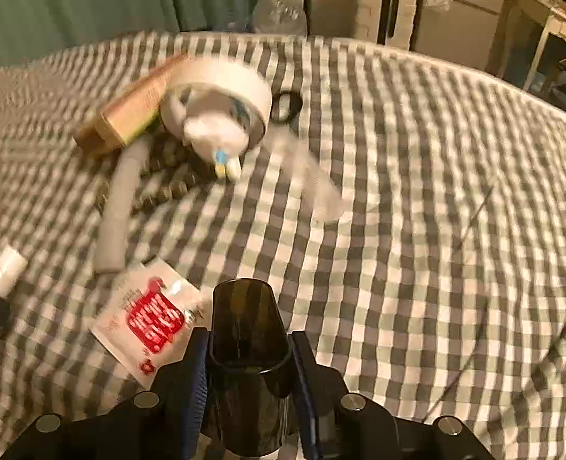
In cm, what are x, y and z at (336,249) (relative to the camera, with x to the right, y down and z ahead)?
(3.4, 1.2, 20.7)

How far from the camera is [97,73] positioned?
32.3 cm

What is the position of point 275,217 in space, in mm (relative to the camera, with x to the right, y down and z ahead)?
(-5, -8, 215)

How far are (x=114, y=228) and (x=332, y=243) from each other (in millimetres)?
143

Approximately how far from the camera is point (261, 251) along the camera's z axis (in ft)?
0.662

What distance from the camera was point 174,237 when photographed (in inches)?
8.11

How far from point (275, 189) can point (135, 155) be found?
109 millimetres

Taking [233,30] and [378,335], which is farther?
[233,30]

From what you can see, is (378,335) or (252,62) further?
(252,62)

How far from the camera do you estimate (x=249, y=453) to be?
10.9 cm

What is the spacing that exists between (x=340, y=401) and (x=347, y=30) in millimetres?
1955

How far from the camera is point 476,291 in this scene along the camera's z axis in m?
0.186

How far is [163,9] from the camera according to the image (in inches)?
62.54

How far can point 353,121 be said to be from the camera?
26.2cm

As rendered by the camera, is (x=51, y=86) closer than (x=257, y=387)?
No

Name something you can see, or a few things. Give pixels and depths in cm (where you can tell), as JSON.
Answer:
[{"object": "dark smoky plastic cup", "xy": [247, 365]}, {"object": "black ring", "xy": [285, 105]}, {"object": "red-and-white sachet", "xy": [151, 317], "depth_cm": 17.0}]

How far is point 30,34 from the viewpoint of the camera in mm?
768

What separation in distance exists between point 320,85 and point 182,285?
0.727 feet
